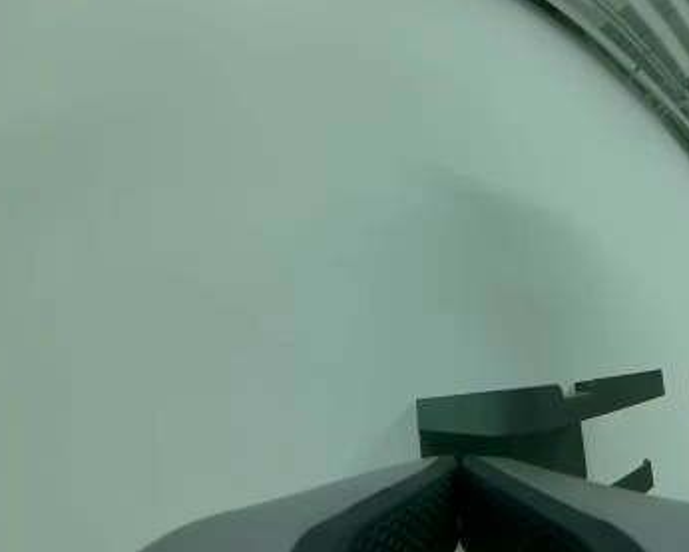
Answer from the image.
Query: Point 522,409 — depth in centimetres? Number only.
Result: 10.6
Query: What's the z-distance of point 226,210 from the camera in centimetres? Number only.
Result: 21.9
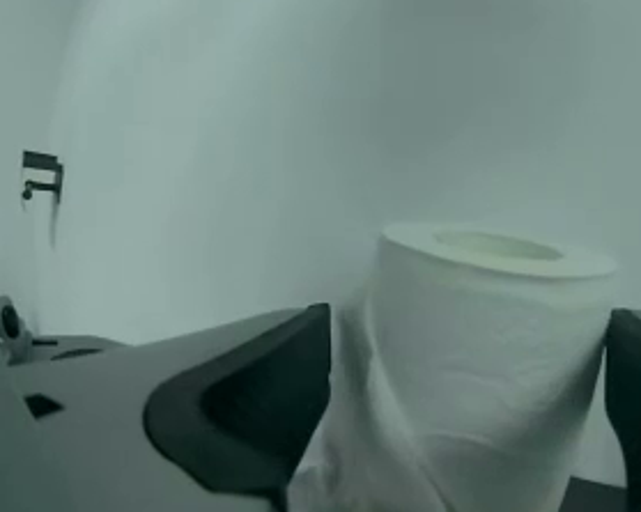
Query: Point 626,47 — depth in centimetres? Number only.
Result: 8.2
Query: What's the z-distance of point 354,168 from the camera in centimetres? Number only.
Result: 18.9
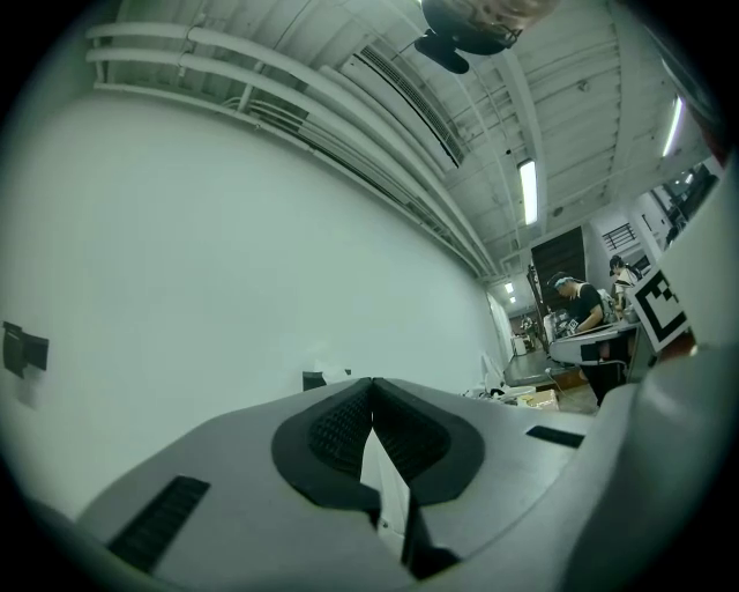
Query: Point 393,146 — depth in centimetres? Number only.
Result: 110.5
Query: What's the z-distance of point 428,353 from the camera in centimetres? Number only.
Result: 131.3
